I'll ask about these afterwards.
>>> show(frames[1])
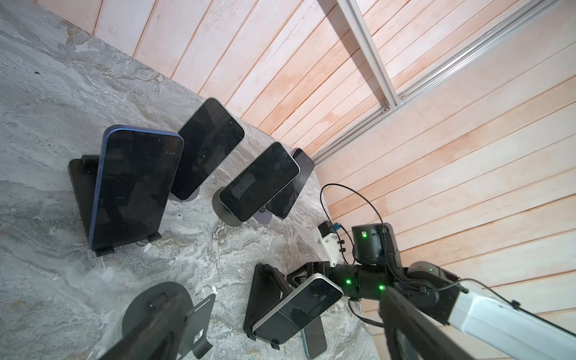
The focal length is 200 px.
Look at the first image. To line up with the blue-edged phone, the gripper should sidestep left.
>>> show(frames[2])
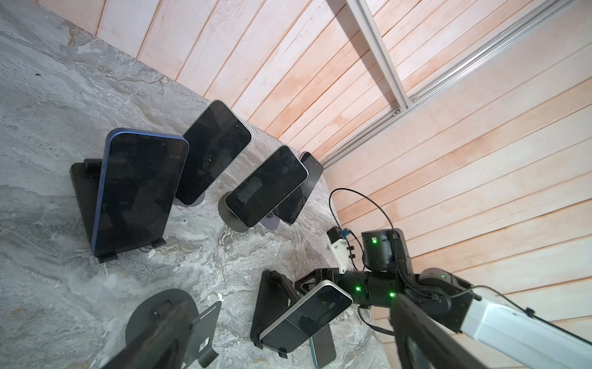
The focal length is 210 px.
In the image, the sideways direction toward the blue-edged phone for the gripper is left.
